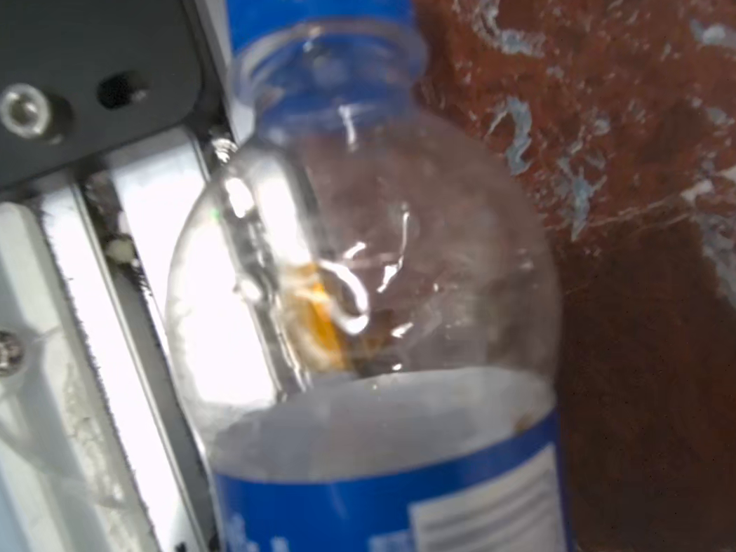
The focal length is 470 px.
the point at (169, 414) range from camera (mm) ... 114
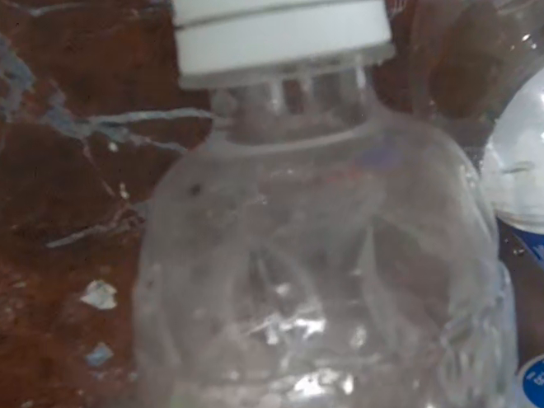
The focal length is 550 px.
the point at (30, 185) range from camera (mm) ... 110
